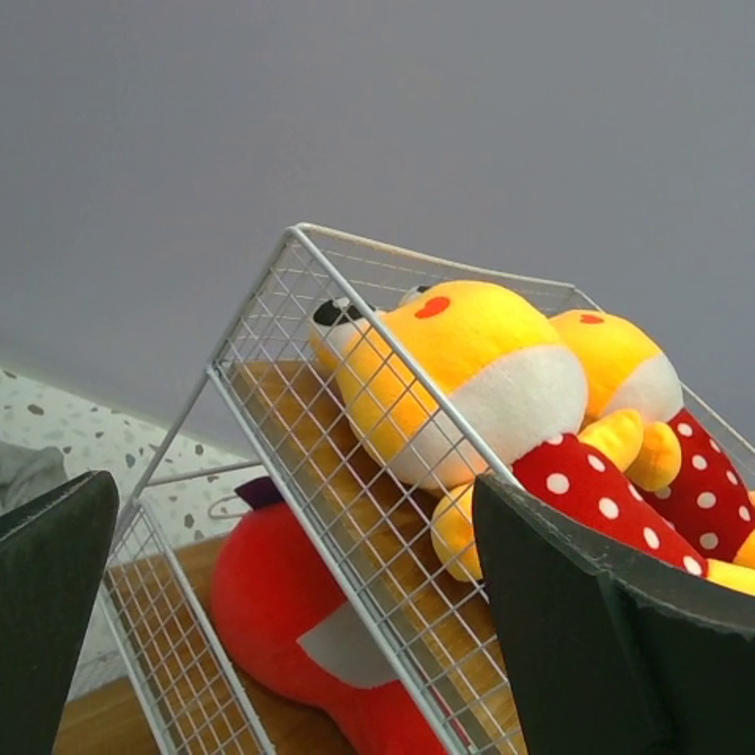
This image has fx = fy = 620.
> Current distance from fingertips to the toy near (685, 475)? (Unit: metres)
0.252
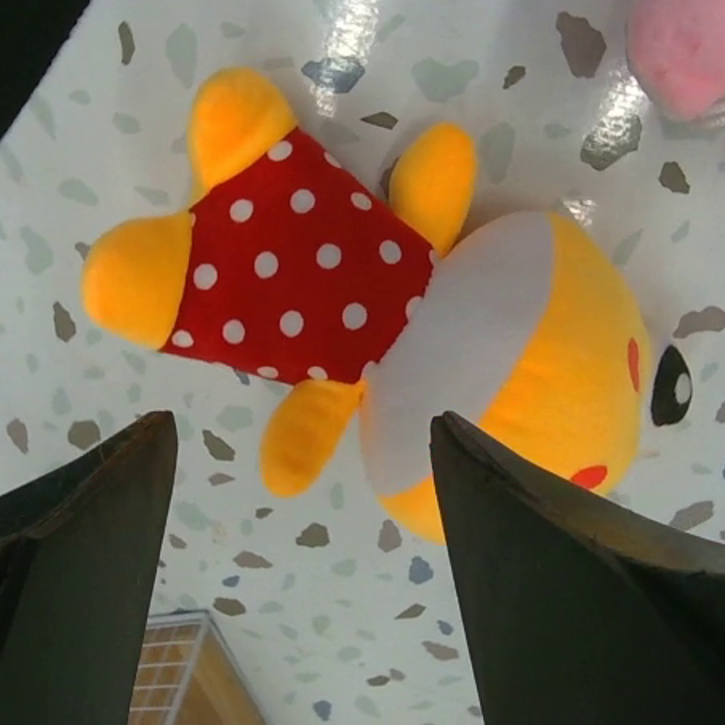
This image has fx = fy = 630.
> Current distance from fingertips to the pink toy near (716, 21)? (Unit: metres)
0.129
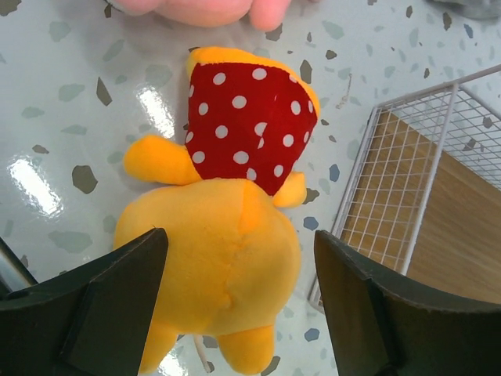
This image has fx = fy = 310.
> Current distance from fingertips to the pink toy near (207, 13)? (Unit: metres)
0.138
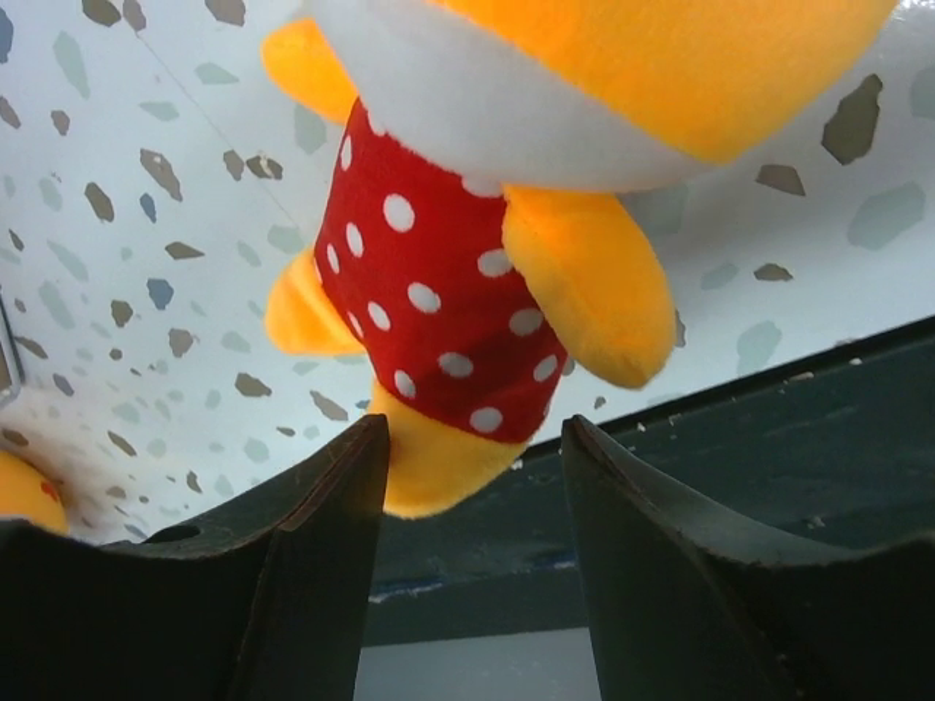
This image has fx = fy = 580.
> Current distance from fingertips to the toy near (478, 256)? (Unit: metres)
0.049
